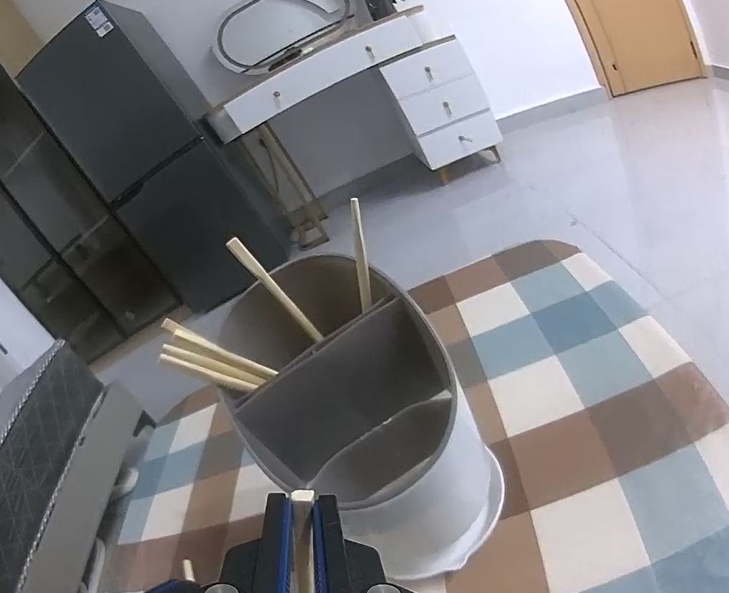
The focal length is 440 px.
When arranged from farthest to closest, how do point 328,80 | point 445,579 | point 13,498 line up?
point 328,80
point 13,498
point 445,579

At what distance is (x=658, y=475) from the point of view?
221mm

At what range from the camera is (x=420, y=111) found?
1633 millimetres

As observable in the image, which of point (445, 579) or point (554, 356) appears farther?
point (554, 356)

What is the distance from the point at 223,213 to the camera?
168.7cm

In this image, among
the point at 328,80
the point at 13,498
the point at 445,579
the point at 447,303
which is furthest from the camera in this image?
the point at 328,80

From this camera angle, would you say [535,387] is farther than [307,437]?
Yes

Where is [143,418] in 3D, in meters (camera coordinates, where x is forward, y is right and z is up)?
(1.119, -0.637, -0.334)

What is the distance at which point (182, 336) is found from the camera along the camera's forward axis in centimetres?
21.2

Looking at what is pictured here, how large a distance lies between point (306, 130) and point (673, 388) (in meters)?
2.092

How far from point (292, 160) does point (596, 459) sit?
2.006 metres

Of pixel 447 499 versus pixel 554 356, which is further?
pixel 554 356

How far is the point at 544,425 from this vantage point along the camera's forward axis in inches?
11.69

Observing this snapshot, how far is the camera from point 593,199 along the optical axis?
1240 mm

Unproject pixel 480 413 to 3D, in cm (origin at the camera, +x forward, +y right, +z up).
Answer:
(33.4, 9.4, -8.9)

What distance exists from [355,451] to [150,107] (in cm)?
166.8

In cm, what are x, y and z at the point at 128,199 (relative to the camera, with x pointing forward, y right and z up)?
(158.2, -92.8, 44.0)

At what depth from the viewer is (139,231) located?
165.8cm

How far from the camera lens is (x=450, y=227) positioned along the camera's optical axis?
1.478 m

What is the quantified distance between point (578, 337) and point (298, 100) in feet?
4.858

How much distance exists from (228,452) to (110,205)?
155.9 centimetres

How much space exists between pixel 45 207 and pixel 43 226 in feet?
0.323

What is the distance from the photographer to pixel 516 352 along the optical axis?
37.2 centimetres
